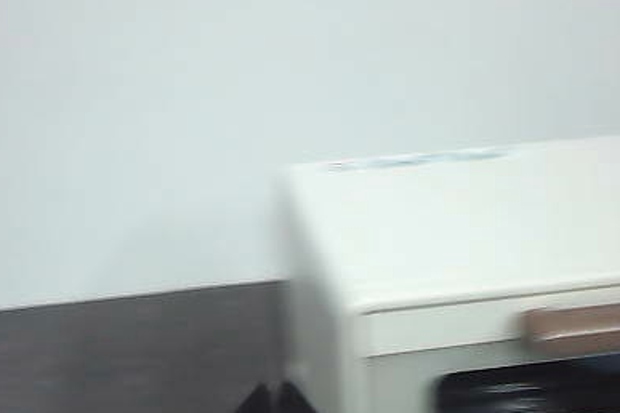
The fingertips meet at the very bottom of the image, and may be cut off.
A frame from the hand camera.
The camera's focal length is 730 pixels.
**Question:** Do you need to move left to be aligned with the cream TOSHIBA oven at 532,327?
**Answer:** no

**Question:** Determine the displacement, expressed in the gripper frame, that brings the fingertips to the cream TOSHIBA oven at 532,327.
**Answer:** 116 mm to the right / 88 mm down / 191 mm forward

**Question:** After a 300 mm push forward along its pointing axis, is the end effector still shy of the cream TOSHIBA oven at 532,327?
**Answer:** no

